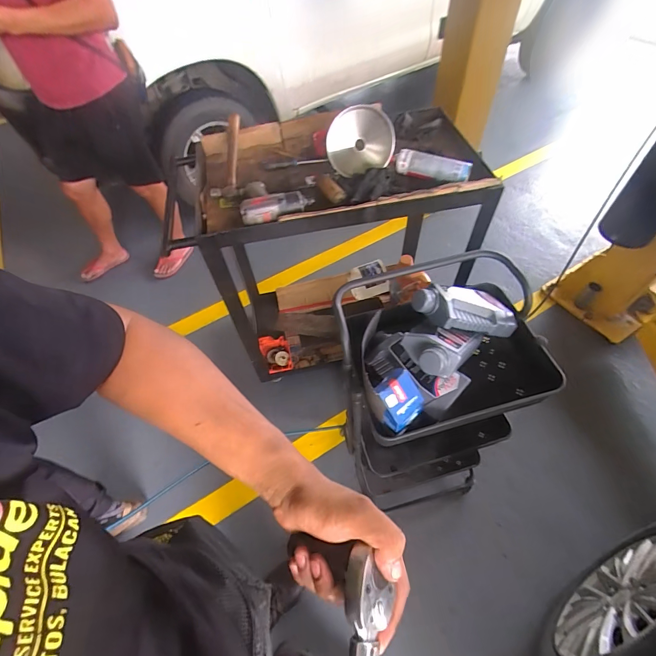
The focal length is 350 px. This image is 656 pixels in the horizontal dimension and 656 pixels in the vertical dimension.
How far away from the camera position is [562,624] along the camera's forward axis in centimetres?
91.5

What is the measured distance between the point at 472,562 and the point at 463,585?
7.5cm

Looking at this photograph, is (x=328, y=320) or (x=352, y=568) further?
(x=328, y=320)

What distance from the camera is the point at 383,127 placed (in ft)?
2.90

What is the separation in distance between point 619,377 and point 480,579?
3.211 feet

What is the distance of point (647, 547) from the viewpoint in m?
0.91

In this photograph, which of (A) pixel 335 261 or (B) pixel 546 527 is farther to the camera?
(A) pixel 335 261

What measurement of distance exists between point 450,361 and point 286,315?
40.94 inches

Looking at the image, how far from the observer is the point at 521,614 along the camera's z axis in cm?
102.0

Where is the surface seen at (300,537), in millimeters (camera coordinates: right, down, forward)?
(-25, 193, 327)

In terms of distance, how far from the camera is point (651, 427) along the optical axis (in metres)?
1.31

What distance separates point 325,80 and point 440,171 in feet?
4.38

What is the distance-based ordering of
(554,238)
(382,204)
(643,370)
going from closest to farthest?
(382,204)
(643,370)
(554,238)

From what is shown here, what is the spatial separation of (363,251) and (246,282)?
2.324 feet

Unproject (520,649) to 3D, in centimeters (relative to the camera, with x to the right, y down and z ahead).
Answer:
(52.6, 88.0, 96.8)

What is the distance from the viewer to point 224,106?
1637 mm

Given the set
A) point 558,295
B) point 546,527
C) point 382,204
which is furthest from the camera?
point 558,295

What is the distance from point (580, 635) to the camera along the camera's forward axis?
0.84m

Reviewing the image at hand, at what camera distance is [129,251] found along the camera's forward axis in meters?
2.04

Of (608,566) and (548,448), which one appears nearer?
(608,566)

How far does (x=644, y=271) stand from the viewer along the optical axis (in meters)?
1.34

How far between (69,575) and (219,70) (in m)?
2.54

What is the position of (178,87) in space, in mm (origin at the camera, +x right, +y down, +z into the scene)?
(-787, -1262, 1859)
